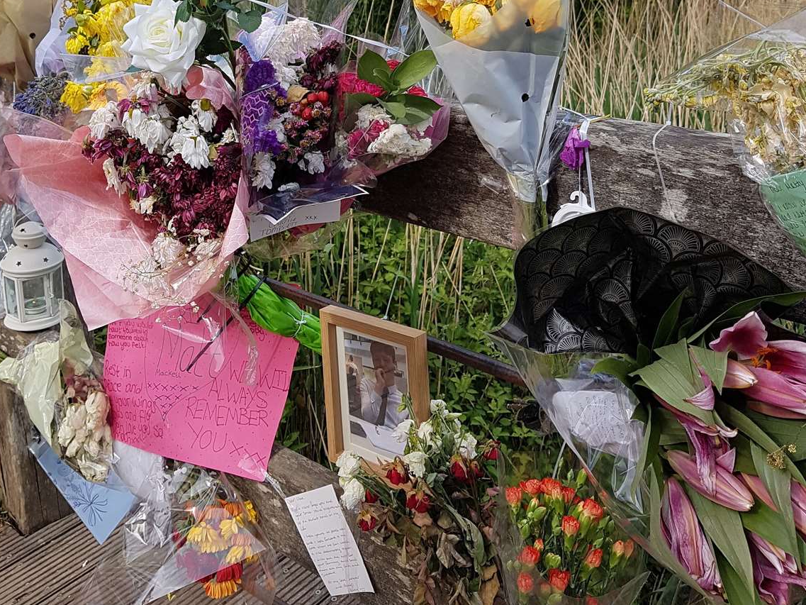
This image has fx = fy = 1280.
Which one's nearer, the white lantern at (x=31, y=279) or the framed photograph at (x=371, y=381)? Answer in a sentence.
Comparing the white lantern at (x=31, y=279) with the framed photograph at (x=371, y=381), the nearer to the camera is the framed photograph.
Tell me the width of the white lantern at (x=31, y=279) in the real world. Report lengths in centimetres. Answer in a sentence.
Edge to edge, the white lantern at (x=31, y=279) spans 10 centimetres.
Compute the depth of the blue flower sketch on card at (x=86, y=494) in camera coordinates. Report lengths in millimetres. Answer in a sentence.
Measured from the camera, the blue flower sketch on card at (x=86, y=494) is 2167 millimetres away.
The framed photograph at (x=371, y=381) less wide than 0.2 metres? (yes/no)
Yes
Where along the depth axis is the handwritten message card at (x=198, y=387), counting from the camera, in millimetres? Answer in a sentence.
Looking through the camera, the handwritten message card at (x=198, y=387) is about 2015 millimetres away.
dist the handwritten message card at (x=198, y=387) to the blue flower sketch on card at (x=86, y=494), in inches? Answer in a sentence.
In the real scene, the handwritten message card at (x=198, y=387) and the blue flower sketch on card at (x=86, y=494) are separated by 13 inches, point to point.
